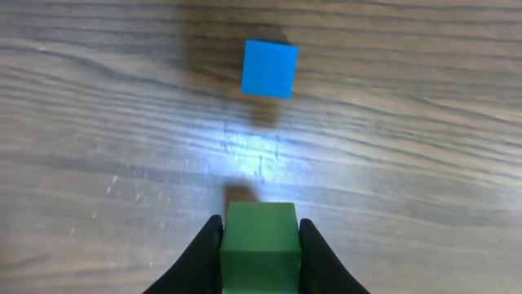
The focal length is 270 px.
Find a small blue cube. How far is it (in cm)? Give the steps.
Position in the image: (269, 69)
Edge pixels: (266, 96), (272, 42)
Size in pixels = sqrt((272 - 266)^2 + (96 - 42)^2) = 54 px
Real size: about 2.7 cm
Depth = focal length * real size / size in pixels = 270 * 2.7 / 54 = 13.5 cm
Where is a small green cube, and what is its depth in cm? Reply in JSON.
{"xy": [259, 229], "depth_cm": 8.8}
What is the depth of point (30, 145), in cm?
17.7
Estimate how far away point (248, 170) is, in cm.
18.6
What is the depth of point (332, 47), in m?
0.159
